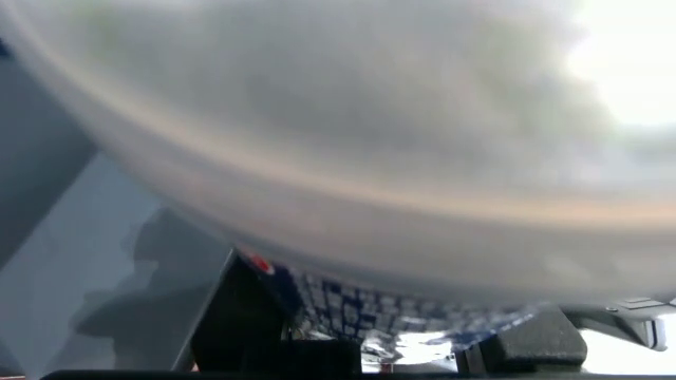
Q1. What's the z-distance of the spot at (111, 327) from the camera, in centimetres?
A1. 19.1

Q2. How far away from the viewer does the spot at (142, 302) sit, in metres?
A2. 0.200

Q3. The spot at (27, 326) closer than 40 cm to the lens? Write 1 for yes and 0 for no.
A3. 1

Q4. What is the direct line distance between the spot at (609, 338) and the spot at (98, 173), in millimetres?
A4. 474

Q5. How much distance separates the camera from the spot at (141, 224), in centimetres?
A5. 21.8

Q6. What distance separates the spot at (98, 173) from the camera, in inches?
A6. 8.9

